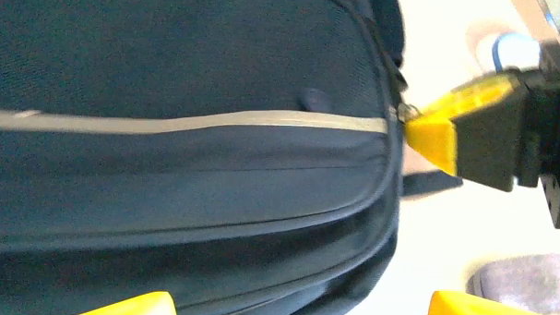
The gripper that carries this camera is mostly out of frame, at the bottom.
the 3d offset from hand to the bag seen at 201,137 in hand frame
left: 4.5cm; up: 1.7cm; forward: 8.6cm
